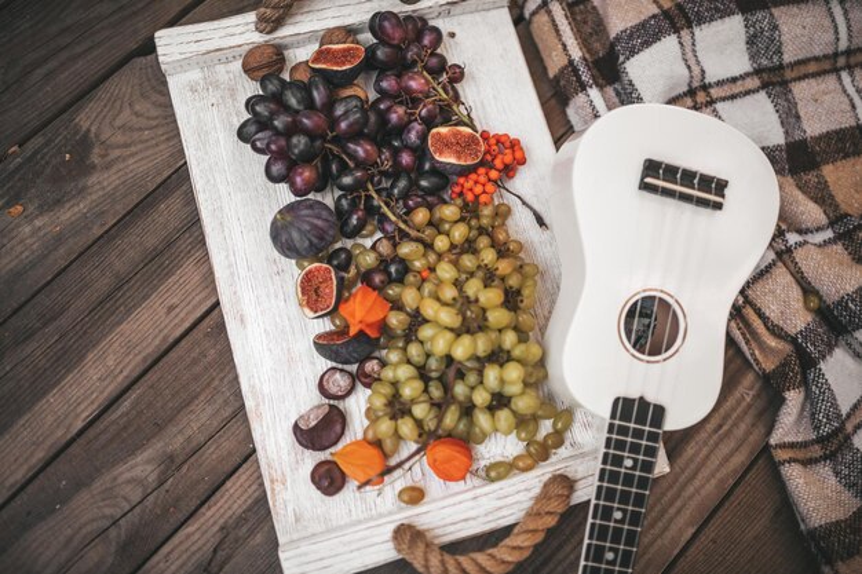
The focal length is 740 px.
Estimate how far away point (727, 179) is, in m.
0.540
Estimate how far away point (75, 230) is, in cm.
65.6
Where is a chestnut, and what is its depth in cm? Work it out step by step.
Location: (320, 427)
Opposite edges: (296, 439), (343, 415)
Size in the image = √((343 − 296)² + (439 − 415)²) = 53 px
True size ≈ 4.1 cm
Distance = focal length × true size ÷ size in the image = 740 × 4.1 ÷ 53 = 57.2 cm
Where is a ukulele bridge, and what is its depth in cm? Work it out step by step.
Location: (683, 185)
Opposite edges: (640, 172), (723, 196)
Size in the image = √((723 − 640)² + (196 − 172)²) = 86 px
True size ≈ 6.1 cm
Distance = focal length × true size ÷ size in the image = 740 × 6.1 ÷ 86 = 52.5 cm
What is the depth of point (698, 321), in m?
0.525
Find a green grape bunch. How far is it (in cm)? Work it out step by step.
Location: (463, 337)
Opposite edges: (457, 200), (490, 478)
Size in the image = √((490 − 457)² + (478 − 200)²) = 280 px
True size ≈ 20.5 cm
Distance = focal length × true size ÷ size in the image = 740 × 20.5 ÷ 280 = 54.2 cm
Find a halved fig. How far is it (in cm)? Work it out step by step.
Location: (344, 346)
Opposite edges: (314, 344), (376, 347)
Size in the image = √((376 − 314)² + (347 − 344)²) = 62 px
True size ≈ 4.8 cm
Distance = focal length × true size ÷ size in the image = 740 × 4.8 ÷ 62 = 57.3 cm
